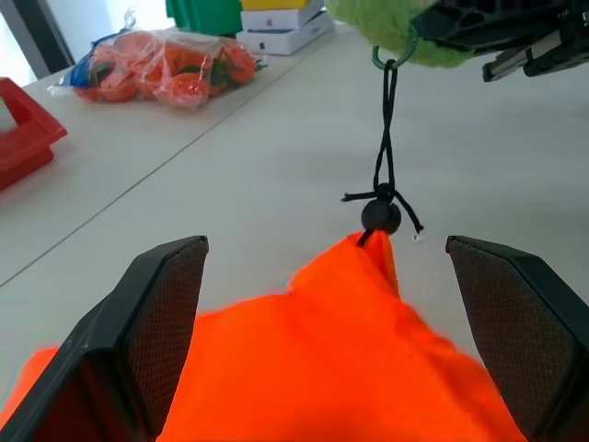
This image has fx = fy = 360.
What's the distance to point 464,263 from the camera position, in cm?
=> 9.4 cm.
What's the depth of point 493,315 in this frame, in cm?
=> 8.1 cm.
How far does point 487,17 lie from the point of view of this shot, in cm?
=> 16.5 cm.
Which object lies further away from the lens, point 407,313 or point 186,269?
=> Point 407,313.
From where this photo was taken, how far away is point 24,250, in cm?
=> 26.8 cm.
